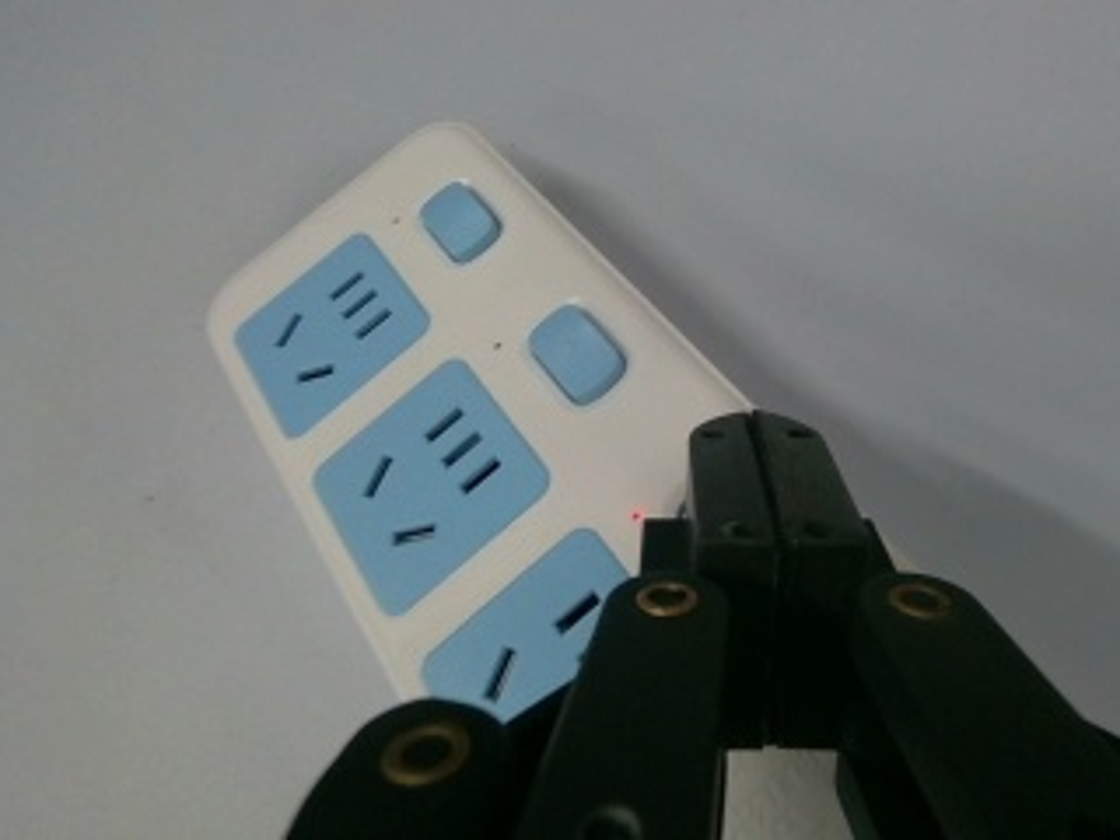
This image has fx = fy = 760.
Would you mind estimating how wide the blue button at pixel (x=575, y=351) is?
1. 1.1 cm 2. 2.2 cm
1.
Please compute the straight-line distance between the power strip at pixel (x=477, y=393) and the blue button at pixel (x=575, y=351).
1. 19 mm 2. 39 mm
1.
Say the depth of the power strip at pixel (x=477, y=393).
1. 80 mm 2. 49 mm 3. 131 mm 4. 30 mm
3.
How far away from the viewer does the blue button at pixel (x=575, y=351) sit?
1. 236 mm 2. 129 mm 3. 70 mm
2.
